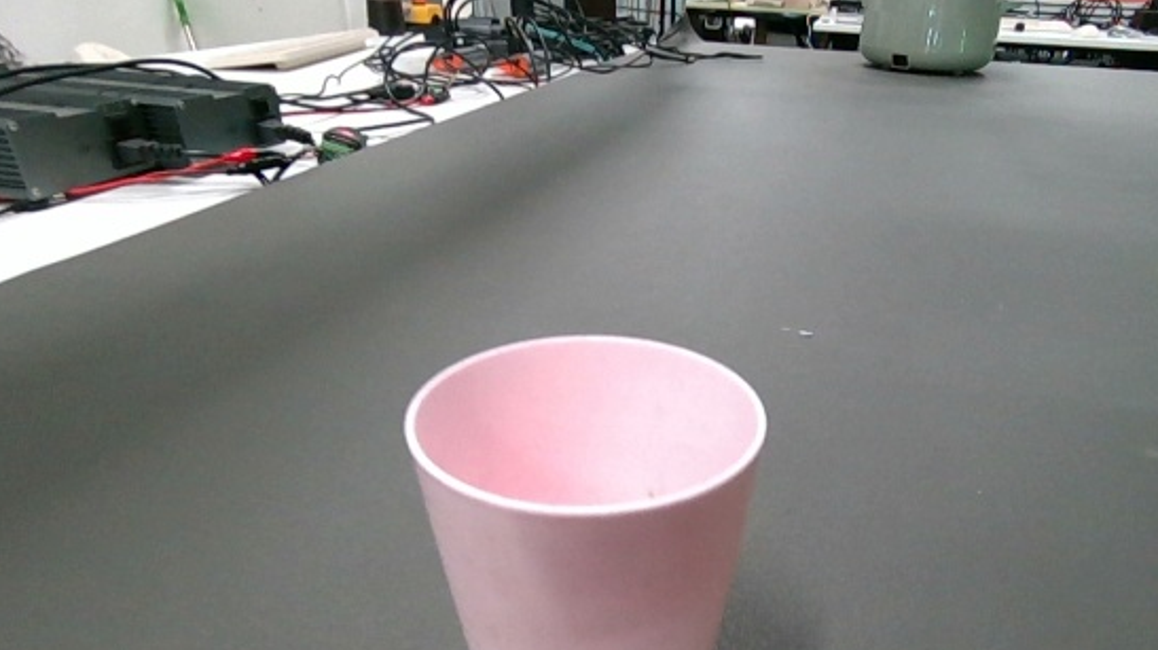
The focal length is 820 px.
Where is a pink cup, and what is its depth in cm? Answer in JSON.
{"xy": [583, 460], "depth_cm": 21.9}
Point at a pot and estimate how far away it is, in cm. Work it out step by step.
Location: (932, 15)
Edge pixels: (867, 0), (999, 19)
Apparent span = sqrt((999 - 867)**2 + (19 - 0)**2) = 133 px
Actual span ~ 23.0 cm
Distance = focal length * actual span / apparent span = 820 * 23.0 / 133 = 141.8 cm
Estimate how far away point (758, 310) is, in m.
0.447
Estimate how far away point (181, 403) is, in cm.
33.6
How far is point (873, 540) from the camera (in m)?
0.274
